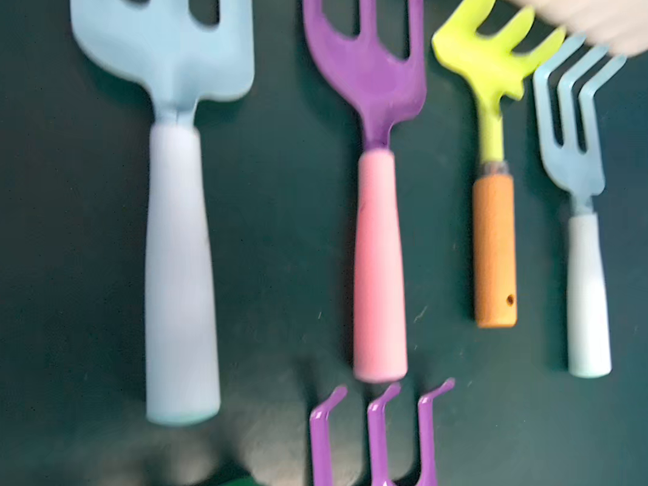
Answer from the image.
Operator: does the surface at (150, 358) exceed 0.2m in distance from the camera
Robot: No.
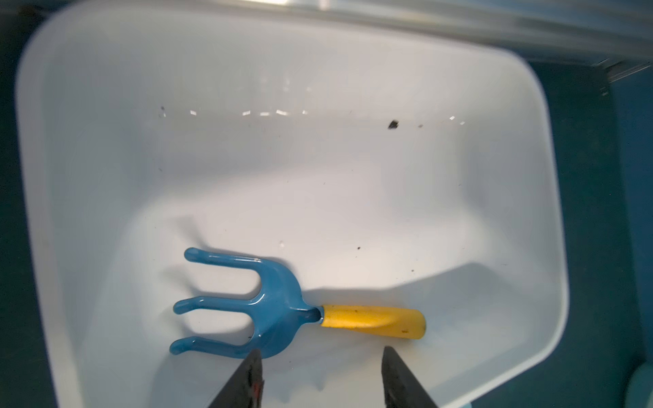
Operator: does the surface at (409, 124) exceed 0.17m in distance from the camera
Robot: Yes.
